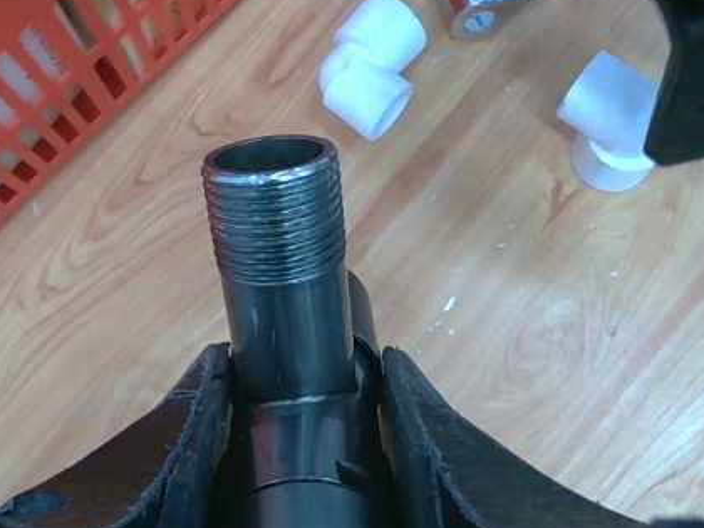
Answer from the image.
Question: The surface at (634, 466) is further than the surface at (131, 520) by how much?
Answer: 265 millimetres.

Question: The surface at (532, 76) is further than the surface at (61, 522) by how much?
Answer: 312 millimetres.

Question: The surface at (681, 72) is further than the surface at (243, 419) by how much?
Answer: 118 millimetres.

